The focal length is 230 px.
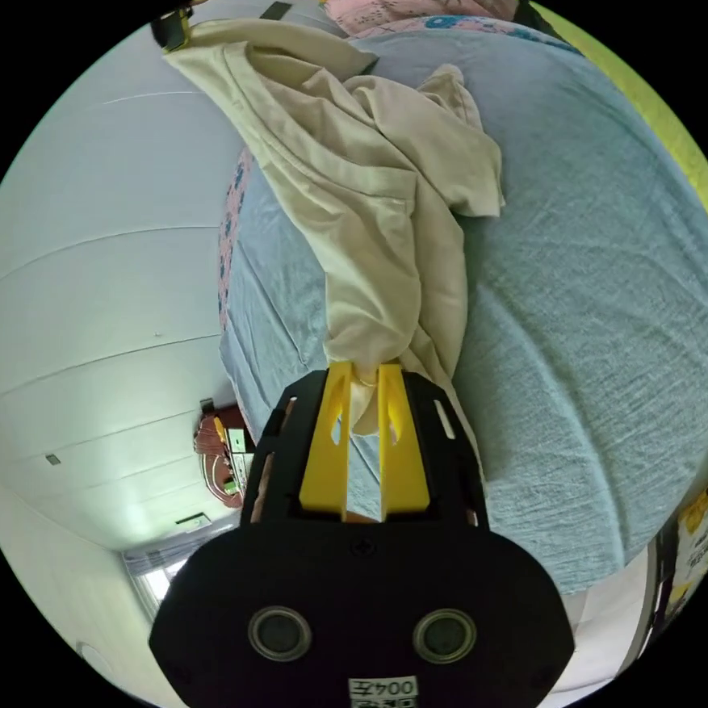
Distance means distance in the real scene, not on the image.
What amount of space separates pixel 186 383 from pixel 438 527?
1843 millimetres

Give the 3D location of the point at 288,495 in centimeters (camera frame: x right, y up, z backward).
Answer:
(-2.1, -4.3, -6.0)

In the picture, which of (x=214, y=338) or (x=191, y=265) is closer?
(x=191, y=265)

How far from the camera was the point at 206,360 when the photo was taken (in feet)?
4.658

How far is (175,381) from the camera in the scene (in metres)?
1.321

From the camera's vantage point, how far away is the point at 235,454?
1.897 meters

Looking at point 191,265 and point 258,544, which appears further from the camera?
point 191,265

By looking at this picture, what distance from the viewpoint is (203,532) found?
263.6 cm

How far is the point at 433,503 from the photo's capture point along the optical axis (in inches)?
2.28

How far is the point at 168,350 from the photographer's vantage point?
117.3cm

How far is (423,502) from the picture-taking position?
0.191 ft

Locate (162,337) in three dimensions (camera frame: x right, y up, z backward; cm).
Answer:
(-116.5, 11.6, -110.3)

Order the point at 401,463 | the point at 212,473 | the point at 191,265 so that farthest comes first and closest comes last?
the point at 212,473
the point at 191,265
the point at 401,463

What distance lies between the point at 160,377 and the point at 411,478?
1.763m

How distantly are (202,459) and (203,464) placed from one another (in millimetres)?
98

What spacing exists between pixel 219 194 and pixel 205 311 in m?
0.682

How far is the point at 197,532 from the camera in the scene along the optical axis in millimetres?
2573

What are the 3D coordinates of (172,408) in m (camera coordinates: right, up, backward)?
(-1.422, -0.400, -1.413)

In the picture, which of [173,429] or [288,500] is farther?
[173,429]

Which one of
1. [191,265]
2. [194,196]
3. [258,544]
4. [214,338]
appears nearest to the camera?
[258,544]

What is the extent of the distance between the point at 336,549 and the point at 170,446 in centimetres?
239.6

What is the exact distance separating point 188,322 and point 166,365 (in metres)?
0.347

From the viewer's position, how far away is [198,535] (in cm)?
254.9
